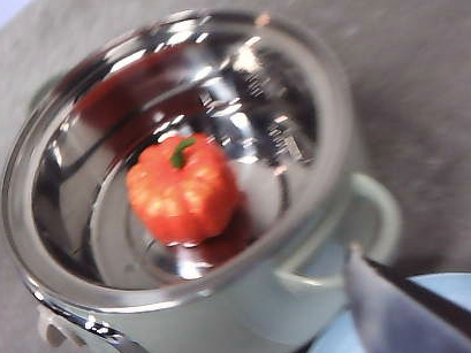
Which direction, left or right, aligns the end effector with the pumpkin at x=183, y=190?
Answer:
right
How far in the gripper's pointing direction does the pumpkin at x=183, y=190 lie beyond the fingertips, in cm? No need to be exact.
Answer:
20
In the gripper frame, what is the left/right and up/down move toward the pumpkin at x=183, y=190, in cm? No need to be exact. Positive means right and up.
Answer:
(1, -7)
